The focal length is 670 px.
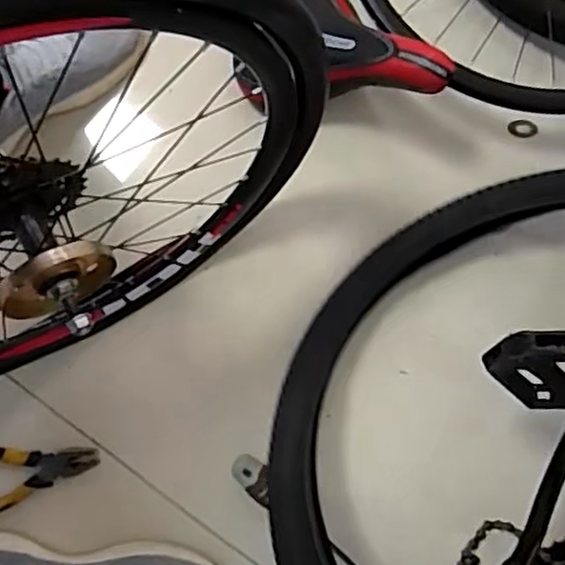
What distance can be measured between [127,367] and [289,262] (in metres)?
0.213

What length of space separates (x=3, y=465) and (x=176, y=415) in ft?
0.619

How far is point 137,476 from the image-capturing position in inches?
29.12

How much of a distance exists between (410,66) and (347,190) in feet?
0.586

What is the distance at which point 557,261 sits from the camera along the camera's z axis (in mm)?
759

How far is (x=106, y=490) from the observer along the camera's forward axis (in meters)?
0.738

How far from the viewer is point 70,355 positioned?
76.3cm

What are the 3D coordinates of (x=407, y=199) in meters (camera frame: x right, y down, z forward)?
(0.142, -0.096, 0.755)

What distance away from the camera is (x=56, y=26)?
336 mm

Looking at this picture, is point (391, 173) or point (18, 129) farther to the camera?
point (391, 173)

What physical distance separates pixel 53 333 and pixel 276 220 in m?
0.269

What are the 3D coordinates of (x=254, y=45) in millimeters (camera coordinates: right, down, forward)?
(-19, -163, 445)

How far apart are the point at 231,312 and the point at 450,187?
285 mm

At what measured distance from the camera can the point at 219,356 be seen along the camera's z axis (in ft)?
2.415

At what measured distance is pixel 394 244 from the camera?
730 mm

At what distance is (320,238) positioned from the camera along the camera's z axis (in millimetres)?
756

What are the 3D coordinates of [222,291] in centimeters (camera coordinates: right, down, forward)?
(-6.7, 0.7, 75.2)

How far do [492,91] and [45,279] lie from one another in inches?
18.75

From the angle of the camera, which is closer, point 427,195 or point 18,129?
point 18,129

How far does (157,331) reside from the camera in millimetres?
754
